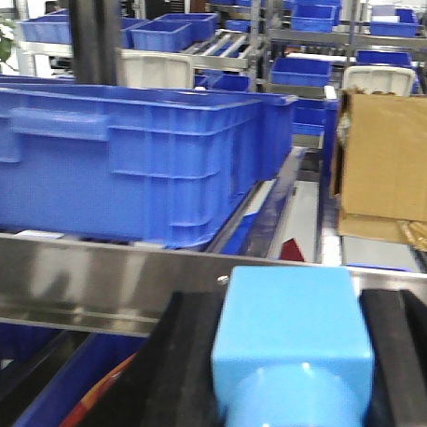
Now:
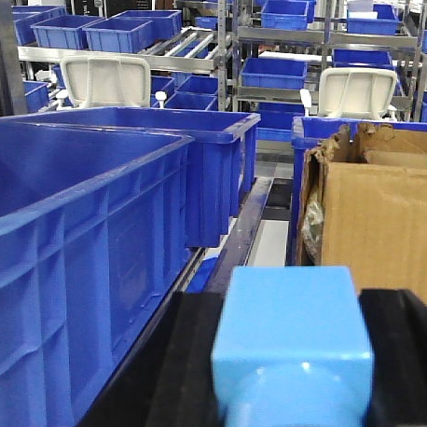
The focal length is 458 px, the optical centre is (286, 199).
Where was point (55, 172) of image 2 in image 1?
hidden
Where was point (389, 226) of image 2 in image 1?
[387, 134]
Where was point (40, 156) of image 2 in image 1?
hidden
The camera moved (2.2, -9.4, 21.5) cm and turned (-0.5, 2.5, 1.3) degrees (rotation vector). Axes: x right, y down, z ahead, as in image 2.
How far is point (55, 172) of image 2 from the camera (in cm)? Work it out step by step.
In image 1: hidden, so can't triangulate
Depth ≈ 62.9 cm
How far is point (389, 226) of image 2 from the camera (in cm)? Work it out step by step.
In image 1: (387, 134)
Lens distortion: small
Without the rotation = (387, 134) rotated by (0.5, -2.5, -1.3) degrees = (365, 128)
Disparity in y = 128 - 226 = -98 px
Pixels from centre = 128 - 199 = -71 px
Depth = (focal length × move down - pixels from centre × move ahead) / disparity = (458 × (-9.4) - (-71) × 21.5) / (-98) = (-4305.2 - (-1526.5)) / (-98) = -2778.7 / (-98) = 28.4 cm
